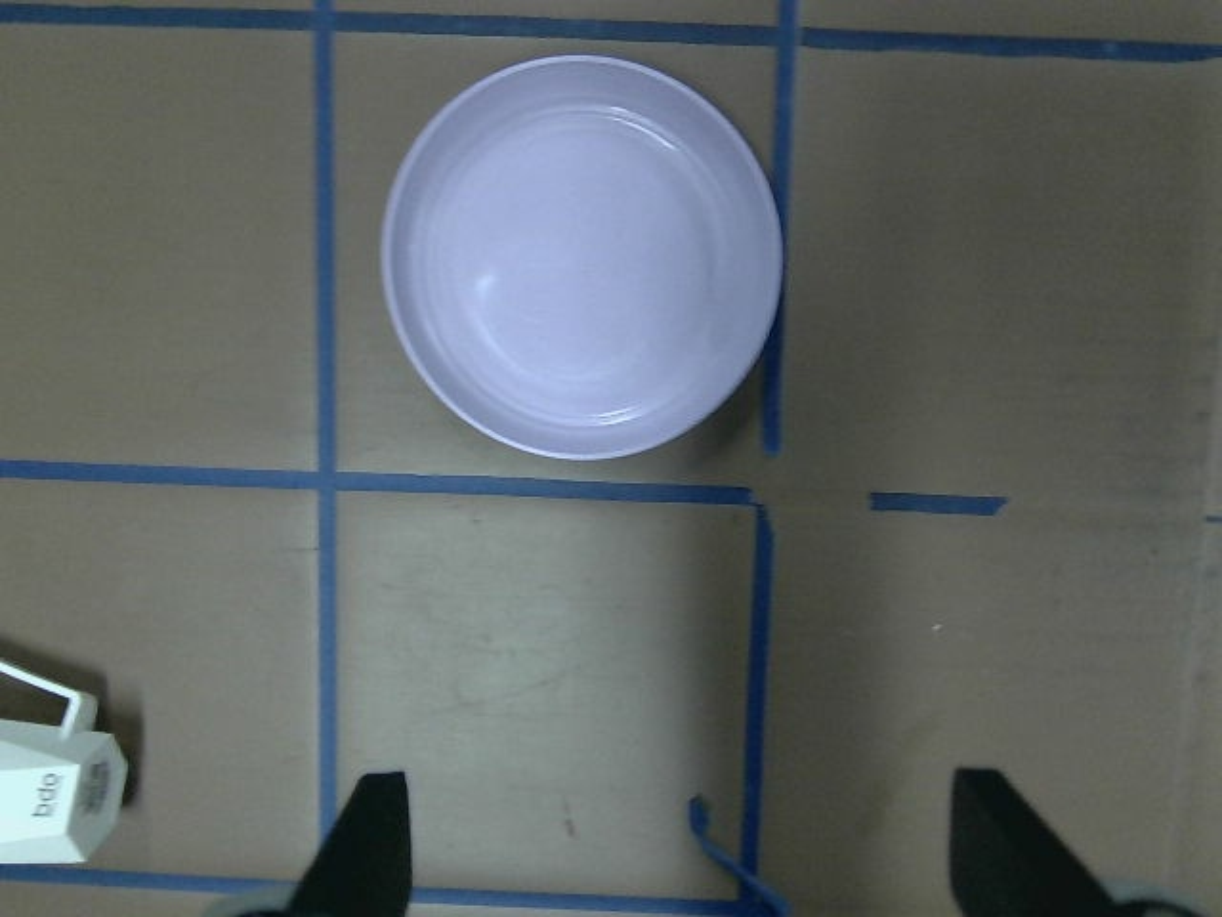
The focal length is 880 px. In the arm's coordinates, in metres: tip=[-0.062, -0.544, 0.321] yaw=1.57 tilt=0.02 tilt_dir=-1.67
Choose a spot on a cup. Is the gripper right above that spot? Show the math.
Cup: pixel (54, 793)
Where the gripper would land: (650, 505)
Offset right in the image ≈ -0.303 m
Offset up in the image ≈ -0.135 m
Image right, in the arm's axes = (cos(yaw), sin(yaw)) = (cos(1.57), sin(1.57)) = (0.001, 1.000)
Image up, in the arm's axes = (-sin(yaw), cos(yaw)) = (-1.000, 0.001)
Move = offset right × image right + offset up × image up = -0.303 × (0.001, 1.000) + (-0.135) × (-1.000, 0.001) = (0.135, -0.303) m
Target = tip + move = (-0.062, -0.544) + (0.135, -0.303) = (0.073, -0.847) m
Length of the move = √(0.135² + (-0.303)²) = 0.332 m
Lined up (within 0.02 m)? 0.332 ≥ 0.02, so no
